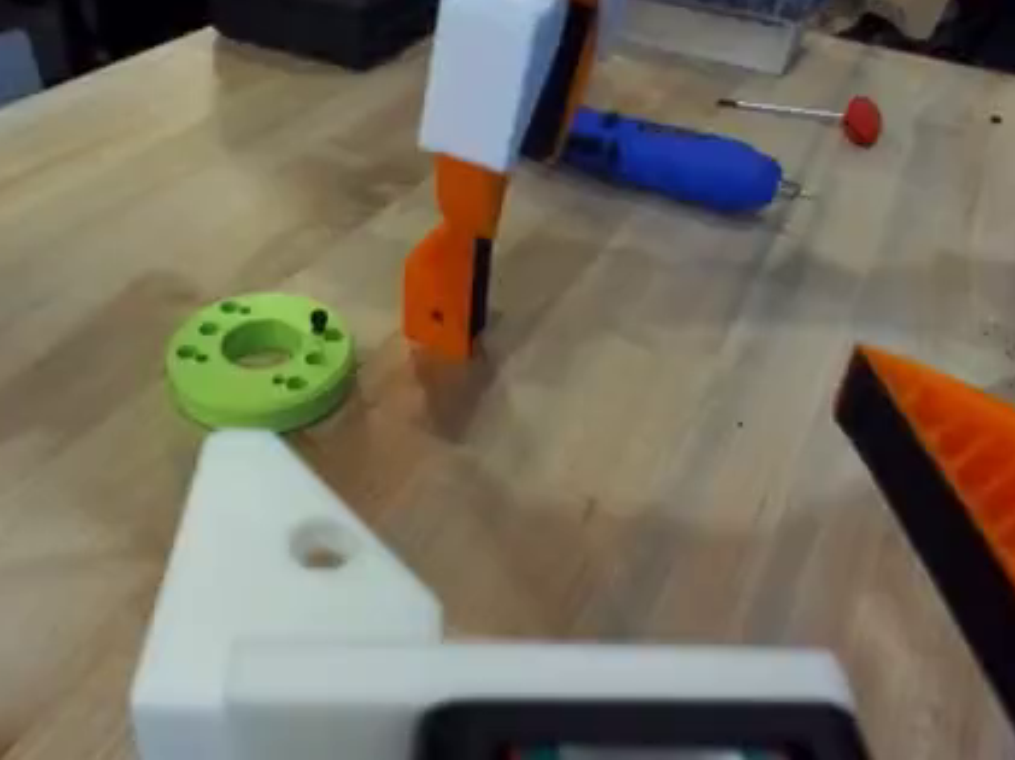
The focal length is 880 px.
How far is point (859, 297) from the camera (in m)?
0.513
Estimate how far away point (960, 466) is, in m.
0.167
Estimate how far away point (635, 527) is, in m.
0.368
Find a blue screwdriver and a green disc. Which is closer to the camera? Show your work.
Blue screwdriver: at (693, 167), depth ~ 56.5 cm
Green disc: at (259, 358), depth ~ 44.0 cm
Depths: 44.0 < 56.5
Answer: green disc
